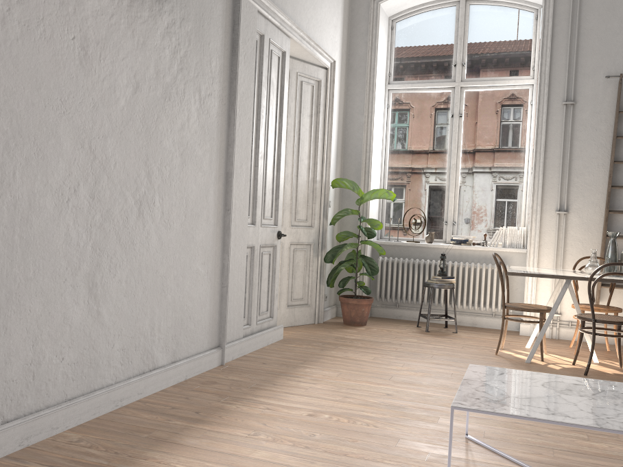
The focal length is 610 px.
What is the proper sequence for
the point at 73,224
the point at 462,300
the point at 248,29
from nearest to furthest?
the point at 73,224 < the point at 248,29 < the point at 462,300

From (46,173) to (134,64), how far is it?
3.07ft

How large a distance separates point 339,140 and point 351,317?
210cm

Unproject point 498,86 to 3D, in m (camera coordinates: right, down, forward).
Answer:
(2.20, -1.73, 7.27)

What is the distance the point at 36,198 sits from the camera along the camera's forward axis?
280cm

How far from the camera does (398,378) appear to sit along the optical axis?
4.44 meters

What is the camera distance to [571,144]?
21.5 ft

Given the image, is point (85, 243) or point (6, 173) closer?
point (6, 173)

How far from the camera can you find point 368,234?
6619mm

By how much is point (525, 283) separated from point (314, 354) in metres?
2.84

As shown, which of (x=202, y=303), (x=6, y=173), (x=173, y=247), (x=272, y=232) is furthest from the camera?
(x=272, y=232)

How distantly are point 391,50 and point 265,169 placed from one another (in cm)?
323

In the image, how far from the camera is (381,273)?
24.3ft

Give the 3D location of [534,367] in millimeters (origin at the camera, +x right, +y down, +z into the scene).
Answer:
(1843, 1115, 5065)

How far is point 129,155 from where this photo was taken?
11.3 feet

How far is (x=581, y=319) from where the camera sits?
5026 mm

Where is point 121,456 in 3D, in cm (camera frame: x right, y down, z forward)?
(-87, 101, 272)

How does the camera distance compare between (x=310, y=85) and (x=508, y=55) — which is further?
(x=508, y=55)

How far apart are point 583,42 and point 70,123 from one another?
5.57 metres

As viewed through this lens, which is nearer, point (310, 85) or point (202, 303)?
point (202, 303)

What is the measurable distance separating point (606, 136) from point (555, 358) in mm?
2507

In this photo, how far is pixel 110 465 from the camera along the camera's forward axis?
2.62 meters

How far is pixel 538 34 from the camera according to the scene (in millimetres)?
7108
